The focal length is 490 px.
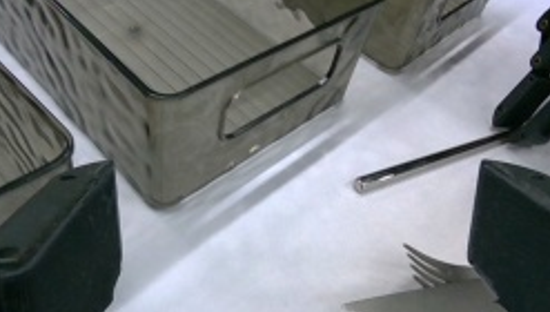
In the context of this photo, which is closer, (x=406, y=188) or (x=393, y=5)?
(x=406, y=188)

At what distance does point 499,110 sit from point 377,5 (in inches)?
4.75

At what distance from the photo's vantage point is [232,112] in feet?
0.941

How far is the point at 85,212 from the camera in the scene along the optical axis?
0.080m

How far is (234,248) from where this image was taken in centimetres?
23.0

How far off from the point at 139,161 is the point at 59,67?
6.8 cm

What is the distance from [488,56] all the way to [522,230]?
0.333 meters

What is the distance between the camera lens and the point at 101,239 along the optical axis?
0.287 feet

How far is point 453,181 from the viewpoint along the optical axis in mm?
285

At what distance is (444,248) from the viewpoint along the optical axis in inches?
9.93

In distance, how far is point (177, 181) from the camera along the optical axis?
8.90 inches

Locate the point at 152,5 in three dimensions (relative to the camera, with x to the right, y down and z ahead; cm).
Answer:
(-8.8, -10.8, 34.4)

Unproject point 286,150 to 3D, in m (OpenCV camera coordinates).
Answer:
(0.006, -0.003, 0.278)

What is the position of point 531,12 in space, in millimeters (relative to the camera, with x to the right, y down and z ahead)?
(232, -131, 445)

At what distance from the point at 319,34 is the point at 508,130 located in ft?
0.539

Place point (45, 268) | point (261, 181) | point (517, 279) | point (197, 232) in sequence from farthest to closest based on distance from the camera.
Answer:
point (261, 181) → point (197, 232) → point (517, 279) → point (45, 268)

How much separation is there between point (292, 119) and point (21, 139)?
0.138 metres

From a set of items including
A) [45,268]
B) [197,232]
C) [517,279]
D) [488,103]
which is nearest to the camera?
[45,268]

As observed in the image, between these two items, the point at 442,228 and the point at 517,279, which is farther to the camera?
the point at 442,228

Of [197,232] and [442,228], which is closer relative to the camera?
[197,232]

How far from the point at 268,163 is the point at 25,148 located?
0.123 metres

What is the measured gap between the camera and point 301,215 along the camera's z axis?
250 mm

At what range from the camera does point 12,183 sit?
0.143m
